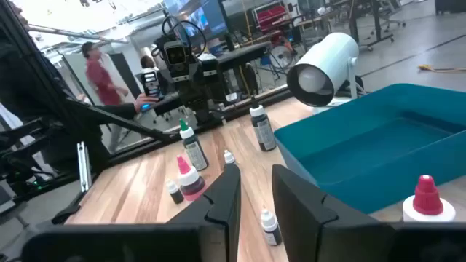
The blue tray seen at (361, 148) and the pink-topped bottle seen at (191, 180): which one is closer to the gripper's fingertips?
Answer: the pink-topped bottle
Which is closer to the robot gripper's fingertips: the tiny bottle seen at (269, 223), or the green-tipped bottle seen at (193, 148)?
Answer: the tiny bottle
